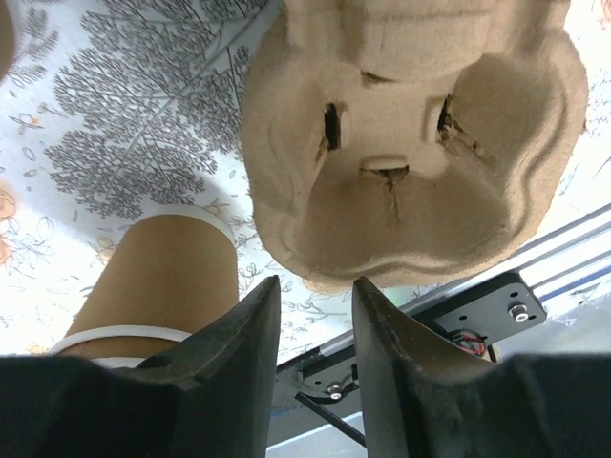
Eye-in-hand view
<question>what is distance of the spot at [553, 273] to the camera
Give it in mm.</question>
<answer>From the lens, the spot at [553, 273] is about 291 mm away.</answer>
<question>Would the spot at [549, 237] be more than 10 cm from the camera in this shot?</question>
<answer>Yes</answer>
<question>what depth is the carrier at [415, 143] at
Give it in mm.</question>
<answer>The carrier at [415, 143] is at a depth of 173 mm.</answer>
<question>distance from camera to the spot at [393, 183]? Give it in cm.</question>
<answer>The camera is separated from the spot at [393, 183] by 18.2 cm.</answer>
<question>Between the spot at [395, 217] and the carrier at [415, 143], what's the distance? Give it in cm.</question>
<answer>The segment joining the spot at [395, 217] and the carrier at [415, 143] has a length of 3.2 cm.</answer>
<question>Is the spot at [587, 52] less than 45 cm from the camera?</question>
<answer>Yes</answer>
